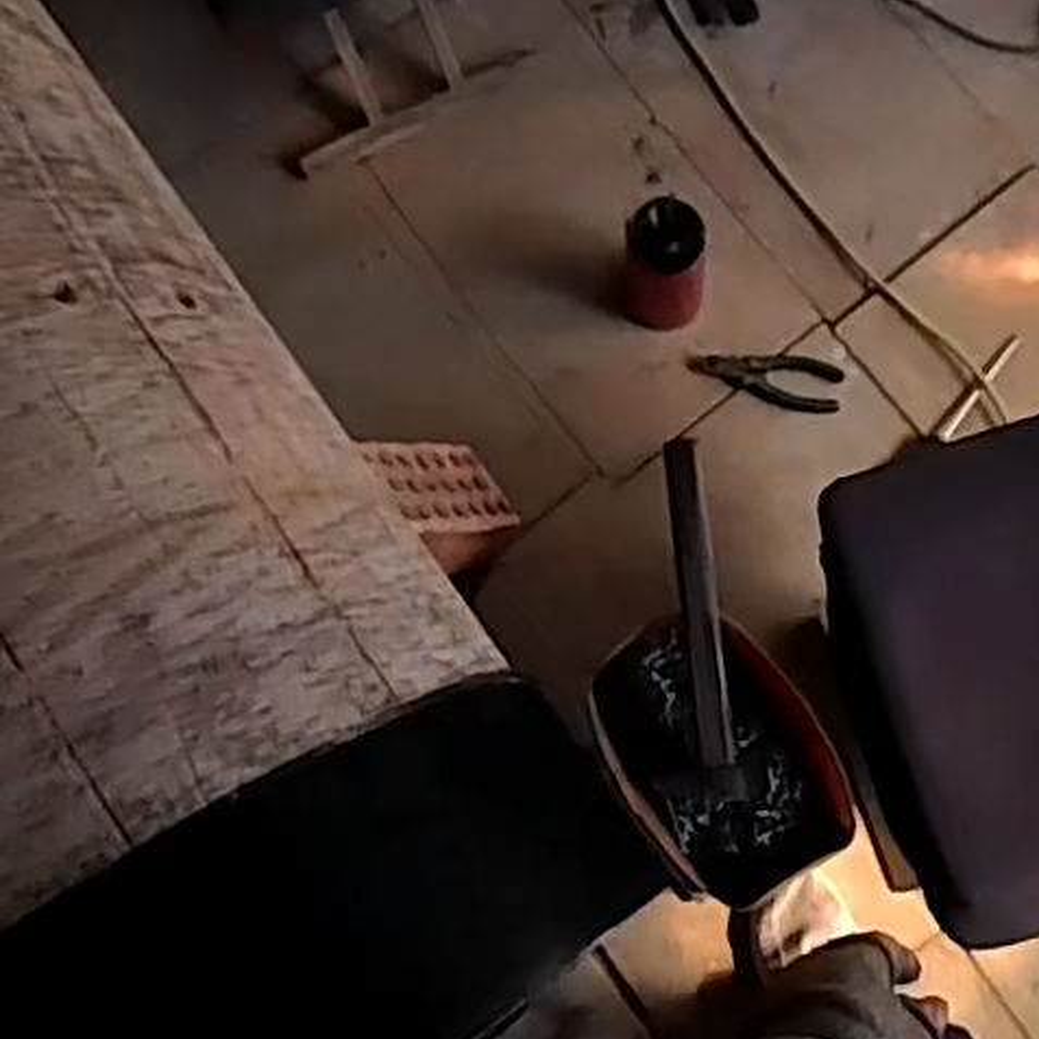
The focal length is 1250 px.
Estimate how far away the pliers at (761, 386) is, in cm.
138.1
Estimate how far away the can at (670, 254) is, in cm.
132.7
